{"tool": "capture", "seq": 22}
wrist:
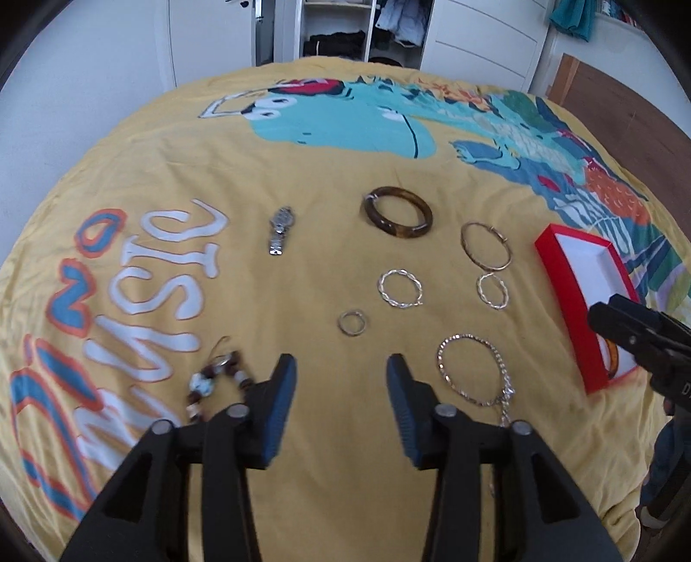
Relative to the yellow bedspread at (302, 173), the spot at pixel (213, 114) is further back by 113 millimeters.
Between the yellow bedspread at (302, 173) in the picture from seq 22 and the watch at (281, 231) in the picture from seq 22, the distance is 98 millimeters.
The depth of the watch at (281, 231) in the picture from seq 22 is 248 millimeters.
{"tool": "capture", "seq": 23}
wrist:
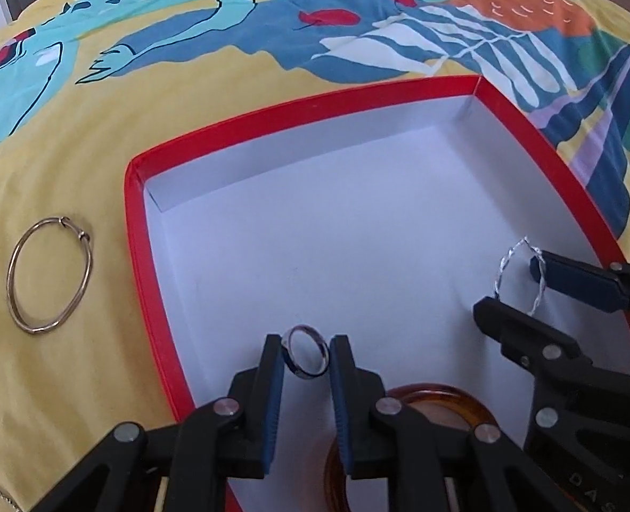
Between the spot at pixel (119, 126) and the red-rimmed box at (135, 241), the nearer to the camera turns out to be the red-rimmed box at (135, 241).
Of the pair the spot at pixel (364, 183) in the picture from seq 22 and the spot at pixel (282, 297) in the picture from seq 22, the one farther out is the spot at pixel (364, 183) in the picture from seq 22.
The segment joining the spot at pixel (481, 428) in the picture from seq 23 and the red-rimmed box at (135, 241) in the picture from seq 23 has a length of 118 millimeters.
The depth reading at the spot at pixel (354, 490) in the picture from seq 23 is 98 millimeters.
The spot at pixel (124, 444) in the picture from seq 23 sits 56 millimeters from the camera.
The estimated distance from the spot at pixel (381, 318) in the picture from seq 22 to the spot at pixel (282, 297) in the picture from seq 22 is 81 millimeters.
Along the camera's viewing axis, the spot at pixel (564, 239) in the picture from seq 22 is 256 millimeters out.
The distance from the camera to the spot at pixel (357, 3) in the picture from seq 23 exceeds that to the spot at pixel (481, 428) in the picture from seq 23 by 228 millimeters.
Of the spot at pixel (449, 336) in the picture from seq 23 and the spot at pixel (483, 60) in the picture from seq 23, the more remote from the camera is the spot at pixel (483, 60) in the picture from seq 23.
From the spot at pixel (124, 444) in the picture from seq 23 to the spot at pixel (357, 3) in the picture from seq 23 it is 417 millimeters.
